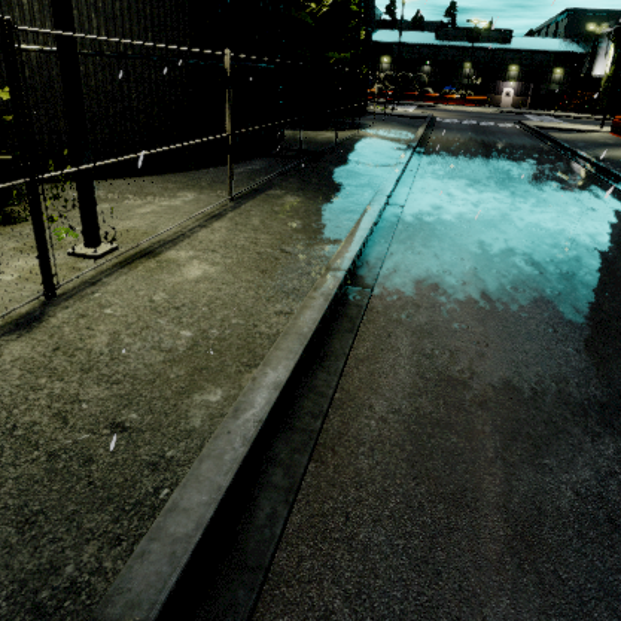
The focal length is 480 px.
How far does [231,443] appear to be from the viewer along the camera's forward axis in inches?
150

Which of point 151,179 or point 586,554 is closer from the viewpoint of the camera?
point 586,554

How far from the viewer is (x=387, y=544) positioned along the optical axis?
3408mm

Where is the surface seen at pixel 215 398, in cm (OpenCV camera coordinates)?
(-94, 85, 506)

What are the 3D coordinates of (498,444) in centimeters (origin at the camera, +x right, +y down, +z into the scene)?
(166, 115, 424)

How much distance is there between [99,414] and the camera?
4823mm

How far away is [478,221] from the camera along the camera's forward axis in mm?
10533

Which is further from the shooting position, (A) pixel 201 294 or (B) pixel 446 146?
(B) pixel 446 146

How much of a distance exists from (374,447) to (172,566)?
1.84 meters

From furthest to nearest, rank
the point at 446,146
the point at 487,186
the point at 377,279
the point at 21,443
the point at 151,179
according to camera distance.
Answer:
the point at 446,146 → the point at 487,186 → the point at 151,179 → the point at 377,279 → the point at 21,443

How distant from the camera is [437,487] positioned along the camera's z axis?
3.83 meters

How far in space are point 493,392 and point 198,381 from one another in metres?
3.08

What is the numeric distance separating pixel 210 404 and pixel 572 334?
4526 mm

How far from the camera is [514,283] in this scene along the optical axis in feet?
24.3

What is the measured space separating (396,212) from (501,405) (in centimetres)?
677

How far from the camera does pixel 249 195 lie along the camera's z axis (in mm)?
11248

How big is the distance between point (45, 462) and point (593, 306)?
692 centimetres

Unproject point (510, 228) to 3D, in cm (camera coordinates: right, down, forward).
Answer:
(444, -184, 1010)

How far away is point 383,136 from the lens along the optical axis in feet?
83.2

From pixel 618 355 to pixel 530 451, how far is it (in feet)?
7.85

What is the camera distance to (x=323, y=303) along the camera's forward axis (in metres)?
5.94

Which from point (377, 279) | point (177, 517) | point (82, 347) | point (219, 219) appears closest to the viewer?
point (177, 517)

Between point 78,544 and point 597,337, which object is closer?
point 78,544
